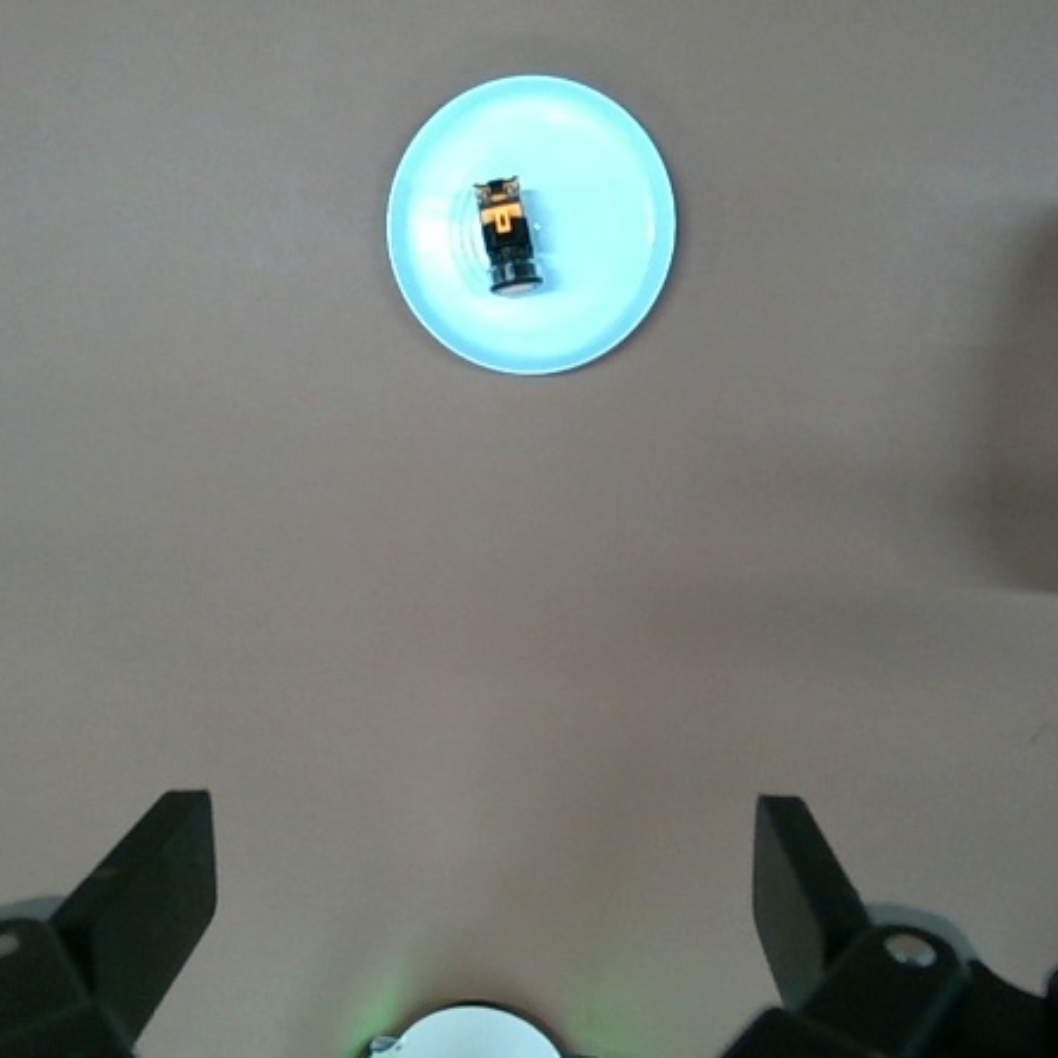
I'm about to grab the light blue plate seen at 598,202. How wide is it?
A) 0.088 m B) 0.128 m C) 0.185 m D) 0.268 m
C)
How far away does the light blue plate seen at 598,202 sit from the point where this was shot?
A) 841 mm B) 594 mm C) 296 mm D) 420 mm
B)
